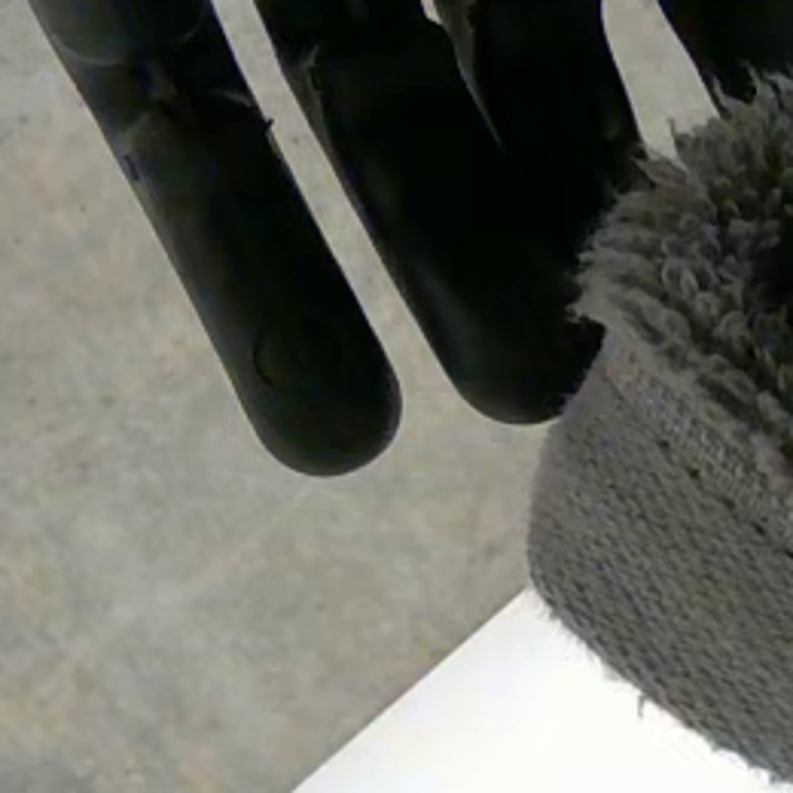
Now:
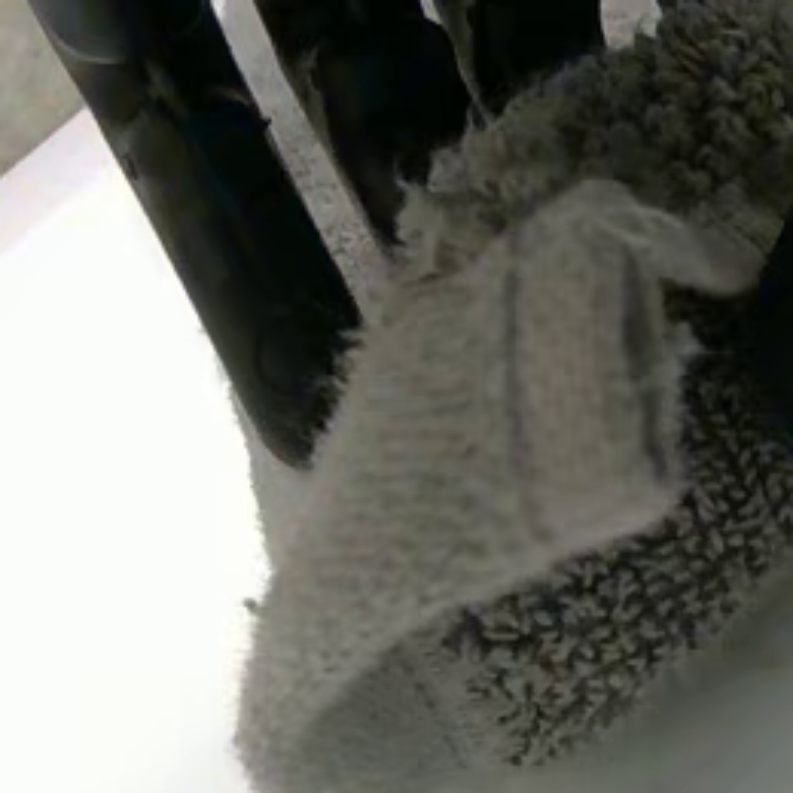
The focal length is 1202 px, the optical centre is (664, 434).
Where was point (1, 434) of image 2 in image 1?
out of view
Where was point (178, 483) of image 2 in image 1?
out of view
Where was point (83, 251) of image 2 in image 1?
out of view
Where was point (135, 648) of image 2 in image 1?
out of view
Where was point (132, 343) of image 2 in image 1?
out of view
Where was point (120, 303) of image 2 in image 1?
out of view
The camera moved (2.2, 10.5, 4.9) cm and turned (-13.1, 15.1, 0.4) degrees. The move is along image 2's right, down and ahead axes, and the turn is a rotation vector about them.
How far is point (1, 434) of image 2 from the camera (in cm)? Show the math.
Match in image 1: out of view, so can't triangulate
Depth by eye ≈ 29.9 cm
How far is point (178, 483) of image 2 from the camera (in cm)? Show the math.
Match in image 1: out of view, so can't triangulate
Depth by eye ≈ 22.4 cm
